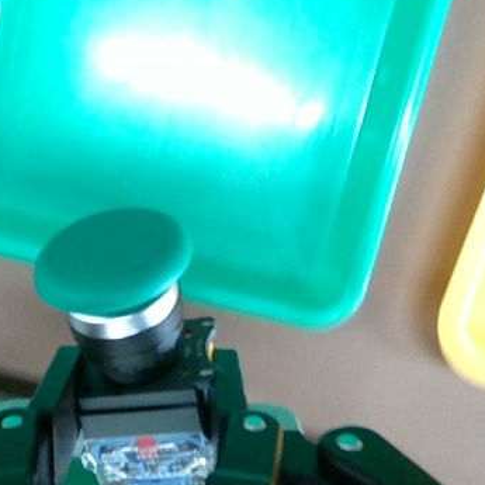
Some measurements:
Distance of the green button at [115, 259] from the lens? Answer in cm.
13.6 centimeters
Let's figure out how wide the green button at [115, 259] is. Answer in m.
0.039 meters
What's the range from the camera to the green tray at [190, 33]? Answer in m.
0.300 meters
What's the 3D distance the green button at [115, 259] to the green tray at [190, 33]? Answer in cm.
19.4 centimeters
